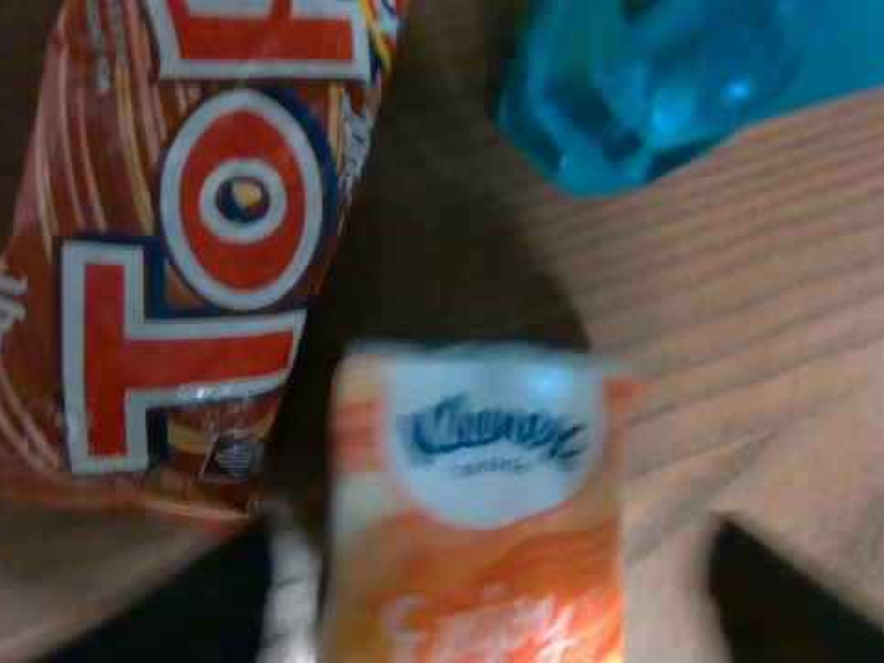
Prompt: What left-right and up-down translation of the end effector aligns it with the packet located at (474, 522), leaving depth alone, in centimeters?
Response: Left 0.1cm and up 1.0cm

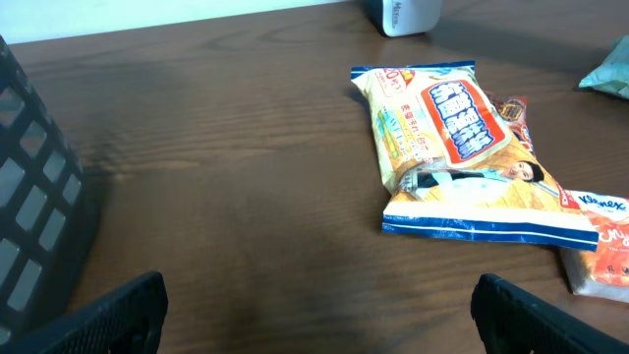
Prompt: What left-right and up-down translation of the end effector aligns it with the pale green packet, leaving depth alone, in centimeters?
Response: Right 30.9cm and up 1.8cm

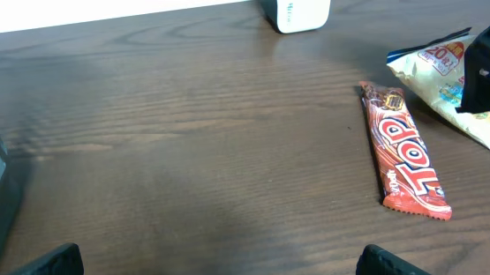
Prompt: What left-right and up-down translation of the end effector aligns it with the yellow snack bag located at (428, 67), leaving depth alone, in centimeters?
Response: Right 21.9cm and up 2.8cm

